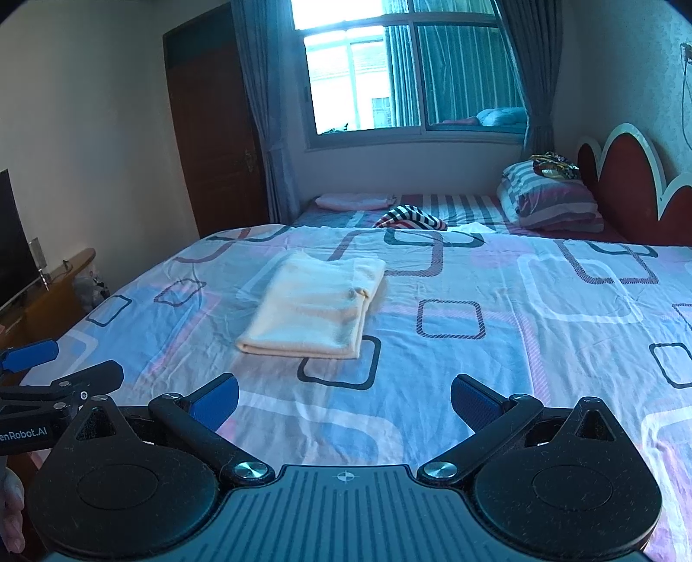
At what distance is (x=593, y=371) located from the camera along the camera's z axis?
346mm

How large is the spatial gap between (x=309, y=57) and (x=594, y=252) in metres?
2.32

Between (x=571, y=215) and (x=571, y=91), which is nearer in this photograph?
(x=571, y=215)

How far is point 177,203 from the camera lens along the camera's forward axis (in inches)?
99.77

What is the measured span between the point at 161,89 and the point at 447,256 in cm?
287.5

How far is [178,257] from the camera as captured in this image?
0.83 metres

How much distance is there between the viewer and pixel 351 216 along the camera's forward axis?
1.89 meters

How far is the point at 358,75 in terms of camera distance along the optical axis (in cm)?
201.4

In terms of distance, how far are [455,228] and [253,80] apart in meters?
1.75

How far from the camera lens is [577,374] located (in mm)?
349

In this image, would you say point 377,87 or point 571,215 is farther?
point 377,87

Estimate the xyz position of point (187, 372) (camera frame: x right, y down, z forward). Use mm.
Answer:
(-239, 111, 437)

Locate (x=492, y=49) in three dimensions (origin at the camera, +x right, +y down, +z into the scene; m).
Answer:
(1.066, -1.815, 1.638)

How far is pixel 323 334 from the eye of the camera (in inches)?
18.52

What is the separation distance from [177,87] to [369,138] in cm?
178.7

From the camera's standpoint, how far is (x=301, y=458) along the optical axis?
0.30 metres

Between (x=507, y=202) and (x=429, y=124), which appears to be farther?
(x=429, y=124)
